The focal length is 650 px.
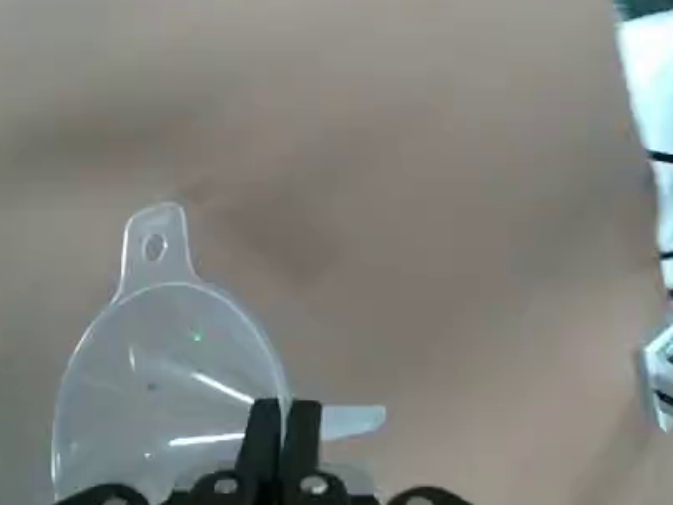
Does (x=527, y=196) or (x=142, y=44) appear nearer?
(x=142, y=44)

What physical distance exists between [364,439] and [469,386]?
7.1cm

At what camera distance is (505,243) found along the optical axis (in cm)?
35.4

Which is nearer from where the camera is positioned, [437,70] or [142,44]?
[142,44]

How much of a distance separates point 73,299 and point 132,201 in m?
0.04

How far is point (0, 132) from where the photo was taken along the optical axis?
0.724ft

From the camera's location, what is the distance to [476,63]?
31.2 cm

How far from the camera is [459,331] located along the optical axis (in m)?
0.35

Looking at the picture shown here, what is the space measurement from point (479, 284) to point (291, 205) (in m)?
0.12

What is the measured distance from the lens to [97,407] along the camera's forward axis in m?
0.26

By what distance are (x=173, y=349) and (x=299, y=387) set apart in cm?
7.4

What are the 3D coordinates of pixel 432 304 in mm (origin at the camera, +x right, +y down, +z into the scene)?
(50, 27, 340)

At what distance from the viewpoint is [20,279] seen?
23.7 centimetres

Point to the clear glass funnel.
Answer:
(170, 379)

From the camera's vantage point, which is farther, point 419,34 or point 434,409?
point 434,409

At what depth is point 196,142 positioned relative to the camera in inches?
10.07

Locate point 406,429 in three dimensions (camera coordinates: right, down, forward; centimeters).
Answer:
(3.8, 9.6, 35.6)

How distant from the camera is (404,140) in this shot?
304 millimetres
